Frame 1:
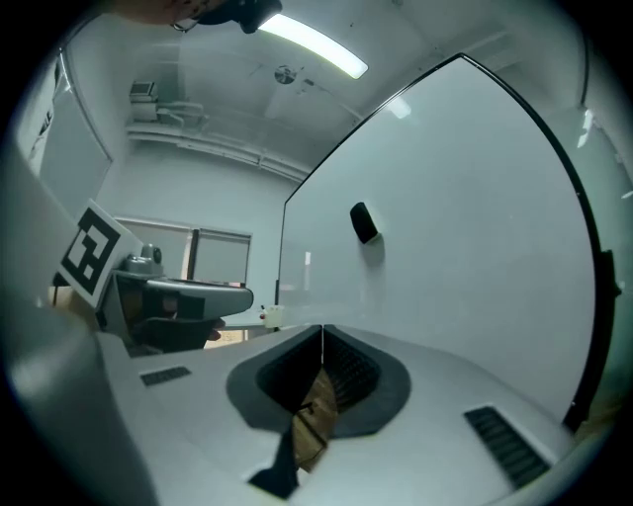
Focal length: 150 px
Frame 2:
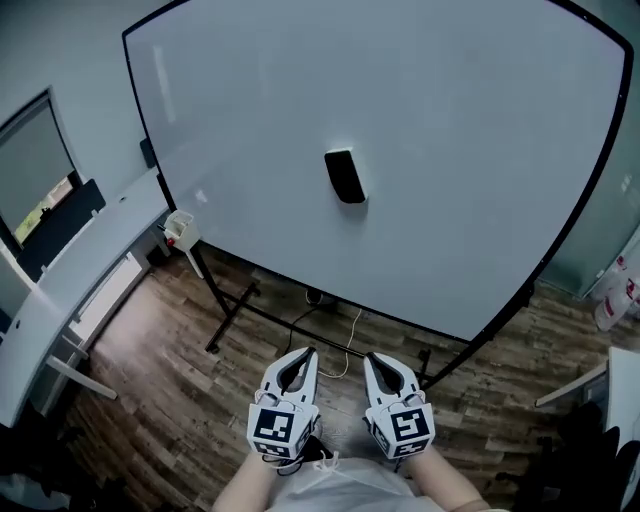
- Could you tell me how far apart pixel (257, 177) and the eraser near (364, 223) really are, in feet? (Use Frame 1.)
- 7ft
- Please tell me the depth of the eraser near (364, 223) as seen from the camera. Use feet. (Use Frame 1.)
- 1ft
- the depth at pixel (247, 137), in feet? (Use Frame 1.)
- 6ft
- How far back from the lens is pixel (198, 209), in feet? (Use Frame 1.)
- 5ft
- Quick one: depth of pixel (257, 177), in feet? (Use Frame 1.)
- 6ft
